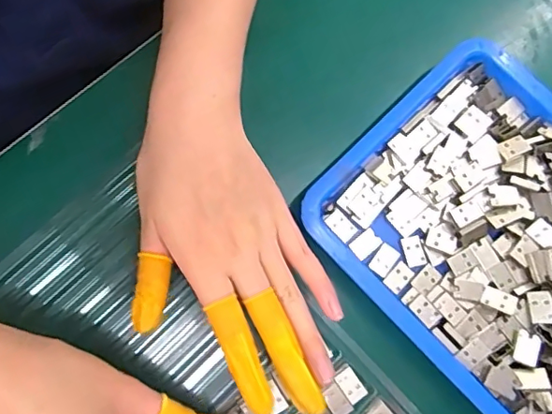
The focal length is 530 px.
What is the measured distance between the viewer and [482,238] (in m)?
0.340

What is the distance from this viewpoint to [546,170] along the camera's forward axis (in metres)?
0.339

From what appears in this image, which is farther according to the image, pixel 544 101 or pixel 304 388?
pixel 544 101

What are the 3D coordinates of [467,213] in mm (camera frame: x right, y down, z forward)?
(114, 3, 336)

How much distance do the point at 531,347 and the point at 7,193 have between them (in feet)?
1.056

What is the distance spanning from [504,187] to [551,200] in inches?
1.03

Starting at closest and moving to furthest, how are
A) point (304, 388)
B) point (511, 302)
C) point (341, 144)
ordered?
point (304, 388), point (511, 302), point (341, 144)

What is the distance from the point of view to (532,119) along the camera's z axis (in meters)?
0.351

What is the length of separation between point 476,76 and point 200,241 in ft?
0.692

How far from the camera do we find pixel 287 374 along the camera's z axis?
279 millimetres

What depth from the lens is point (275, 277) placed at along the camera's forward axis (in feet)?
0.955

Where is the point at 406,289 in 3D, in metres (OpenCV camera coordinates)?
(0.077, 0.049, 0.335)

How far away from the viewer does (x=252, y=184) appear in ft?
0.951

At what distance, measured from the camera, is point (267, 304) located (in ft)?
0.936

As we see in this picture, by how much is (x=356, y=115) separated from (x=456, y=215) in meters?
0.093

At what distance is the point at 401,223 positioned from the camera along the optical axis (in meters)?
0.340

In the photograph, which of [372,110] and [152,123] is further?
[372,110]

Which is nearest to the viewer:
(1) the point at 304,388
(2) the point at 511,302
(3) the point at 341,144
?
(1) the point at 304,388

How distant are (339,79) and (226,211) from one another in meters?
0.150

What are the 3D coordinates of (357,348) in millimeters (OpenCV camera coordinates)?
(47, 84, 330)

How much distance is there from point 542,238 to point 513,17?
16.2 centimetres

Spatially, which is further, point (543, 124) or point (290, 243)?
point (543, 124)

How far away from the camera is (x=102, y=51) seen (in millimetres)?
293
